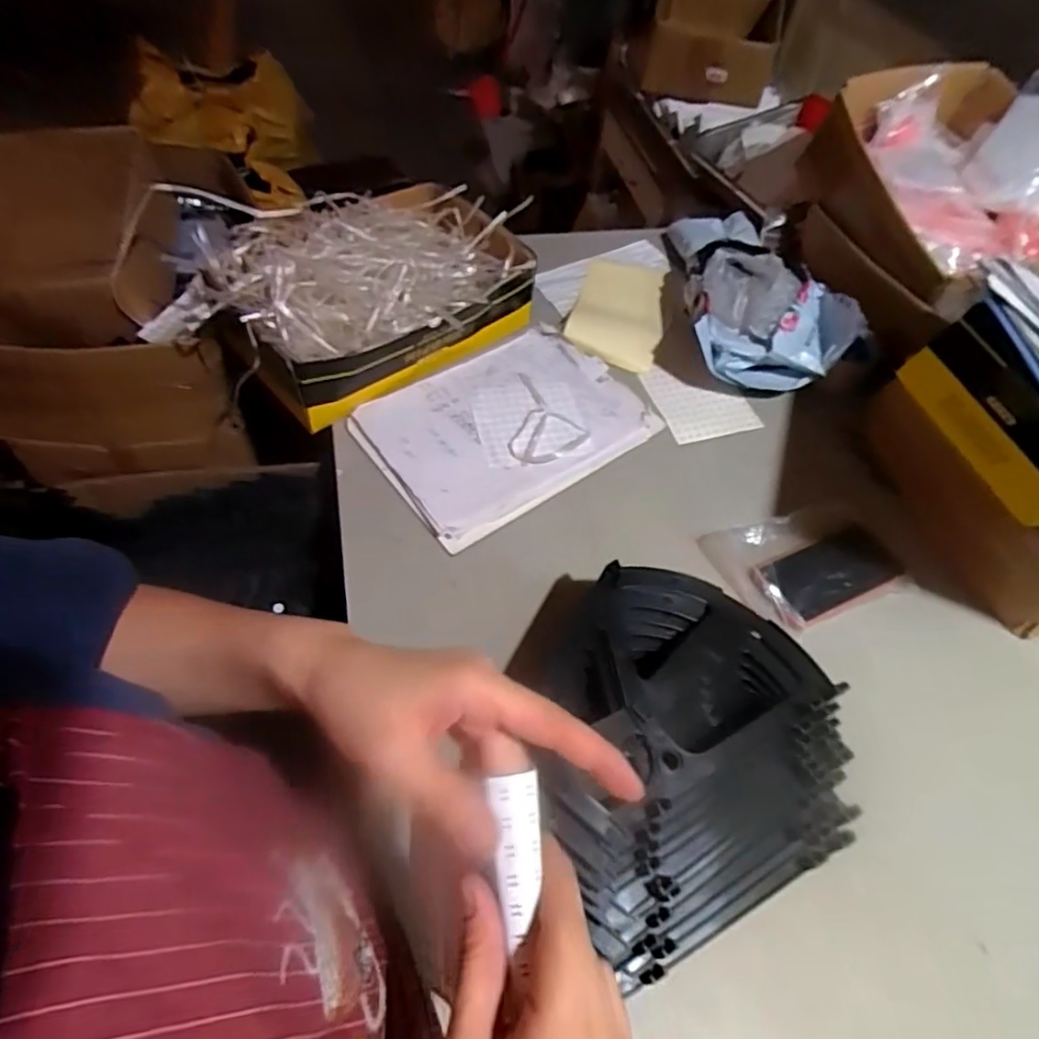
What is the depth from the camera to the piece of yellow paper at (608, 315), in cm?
89.9
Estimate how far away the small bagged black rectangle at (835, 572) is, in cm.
66.1
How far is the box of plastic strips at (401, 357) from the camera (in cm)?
78.4
